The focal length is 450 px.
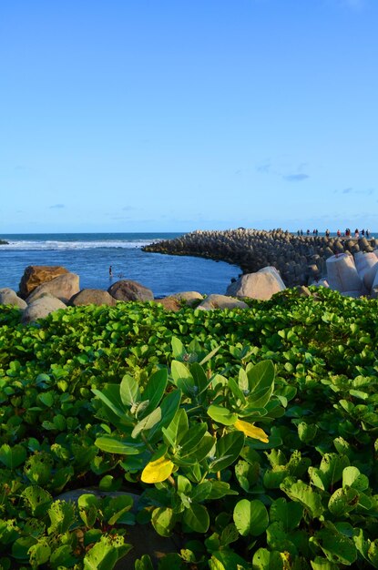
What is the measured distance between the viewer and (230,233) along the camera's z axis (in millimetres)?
56969

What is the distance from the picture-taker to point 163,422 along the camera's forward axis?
1.26 meters

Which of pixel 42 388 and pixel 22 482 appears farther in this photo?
pixel 42 388

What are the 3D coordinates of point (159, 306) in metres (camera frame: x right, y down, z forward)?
(-0.40, 0.30, 6.20)

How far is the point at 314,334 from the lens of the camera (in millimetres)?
4340

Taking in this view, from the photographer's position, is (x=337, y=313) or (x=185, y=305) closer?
(x=337, y=313)

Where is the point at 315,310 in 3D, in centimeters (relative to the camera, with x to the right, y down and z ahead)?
(145, 29, 512)

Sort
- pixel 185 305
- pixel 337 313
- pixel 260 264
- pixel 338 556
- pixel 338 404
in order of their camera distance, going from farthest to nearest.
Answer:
pixel 260 264 > pixel 185 305 > pixel 337 313 > pixel 338 404 > pixel 338 556

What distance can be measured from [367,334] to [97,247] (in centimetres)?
6599

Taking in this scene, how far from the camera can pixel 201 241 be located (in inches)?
1978

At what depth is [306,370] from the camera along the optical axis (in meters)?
3.12

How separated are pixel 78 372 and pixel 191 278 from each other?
78.7 feet

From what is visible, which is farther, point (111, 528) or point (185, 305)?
point (185, 305)

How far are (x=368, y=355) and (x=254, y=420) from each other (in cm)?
202

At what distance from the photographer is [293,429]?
86.5 inches

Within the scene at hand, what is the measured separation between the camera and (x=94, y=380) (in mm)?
2883

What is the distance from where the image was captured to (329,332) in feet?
14.3

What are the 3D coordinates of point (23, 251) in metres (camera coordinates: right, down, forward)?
(-20.65, -4.14, 55.84)

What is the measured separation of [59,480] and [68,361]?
1.87m

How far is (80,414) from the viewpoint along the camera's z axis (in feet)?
8.32

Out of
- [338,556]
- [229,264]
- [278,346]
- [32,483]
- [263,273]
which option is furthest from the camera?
[229,264]

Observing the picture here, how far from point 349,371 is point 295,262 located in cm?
2367

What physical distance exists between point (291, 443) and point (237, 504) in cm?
63
